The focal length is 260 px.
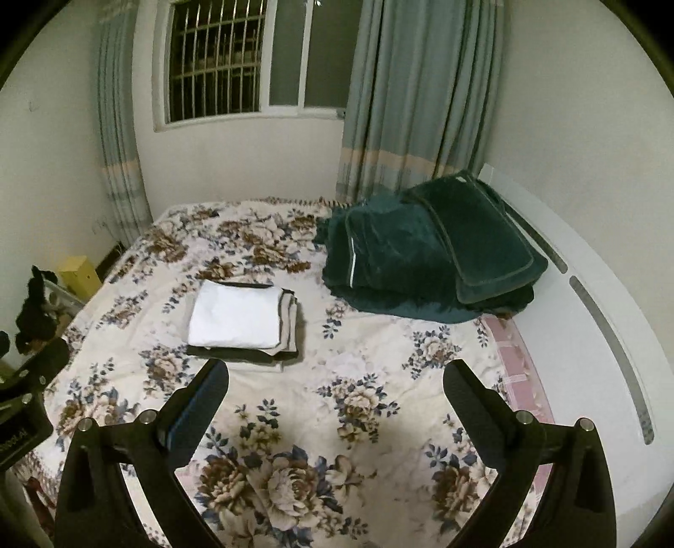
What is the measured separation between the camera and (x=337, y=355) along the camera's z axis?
76.2 cm

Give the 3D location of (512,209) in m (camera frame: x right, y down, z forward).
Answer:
(0.898, -0.395, 1.038)

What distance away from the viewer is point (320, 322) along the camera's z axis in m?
0.84

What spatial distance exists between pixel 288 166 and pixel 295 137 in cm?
19.6

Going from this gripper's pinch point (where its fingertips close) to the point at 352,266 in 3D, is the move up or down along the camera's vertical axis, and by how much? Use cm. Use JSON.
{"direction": "up", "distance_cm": 10.9}

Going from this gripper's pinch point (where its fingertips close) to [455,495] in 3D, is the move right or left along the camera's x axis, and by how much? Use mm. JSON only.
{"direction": "right", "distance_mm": 312}

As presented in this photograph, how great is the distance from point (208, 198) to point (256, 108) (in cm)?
73.2

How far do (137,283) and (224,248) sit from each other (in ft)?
1.42

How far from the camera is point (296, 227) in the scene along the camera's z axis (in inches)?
47.62

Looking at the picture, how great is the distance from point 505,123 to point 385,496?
69.98 inches

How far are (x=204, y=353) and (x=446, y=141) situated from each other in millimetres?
1586

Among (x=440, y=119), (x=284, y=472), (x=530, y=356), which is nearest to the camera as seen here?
(x=284, y=472)

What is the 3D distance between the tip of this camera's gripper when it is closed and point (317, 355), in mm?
651

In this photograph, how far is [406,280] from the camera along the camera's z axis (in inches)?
33.60

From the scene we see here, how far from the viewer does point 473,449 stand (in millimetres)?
546

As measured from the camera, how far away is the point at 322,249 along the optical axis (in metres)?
1.11

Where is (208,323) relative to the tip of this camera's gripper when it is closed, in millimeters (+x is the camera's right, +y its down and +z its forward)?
(-307, 51, 449)

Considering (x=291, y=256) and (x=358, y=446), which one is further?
(x=291, y=256)

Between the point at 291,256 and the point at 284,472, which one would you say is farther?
the point at 291,256

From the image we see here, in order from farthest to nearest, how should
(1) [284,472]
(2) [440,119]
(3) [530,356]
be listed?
(2) [440,119] > (3) [530,356] > (1) [284,472]

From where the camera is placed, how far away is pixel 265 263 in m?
1.01

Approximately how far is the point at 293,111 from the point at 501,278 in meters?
1.47

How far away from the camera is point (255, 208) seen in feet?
4.34

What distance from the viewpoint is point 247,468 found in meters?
0.48

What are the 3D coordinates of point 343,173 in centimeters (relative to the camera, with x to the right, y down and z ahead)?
(5.7, -68.5, 145.3)

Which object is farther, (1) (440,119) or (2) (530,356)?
(1) (440,119)

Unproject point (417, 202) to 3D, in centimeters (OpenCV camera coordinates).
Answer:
(36.4, -37.4, 104.7)
